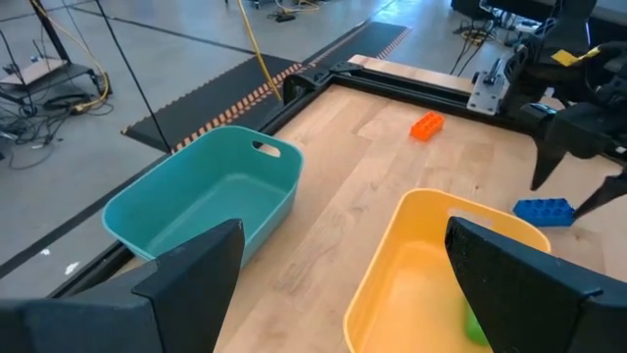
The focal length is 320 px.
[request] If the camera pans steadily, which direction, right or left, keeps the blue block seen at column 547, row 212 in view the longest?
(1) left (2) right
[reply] 2
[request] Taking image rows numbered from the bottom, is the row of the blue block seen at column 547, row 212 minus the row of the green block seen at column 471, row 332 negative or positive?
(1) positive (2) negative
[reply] 1
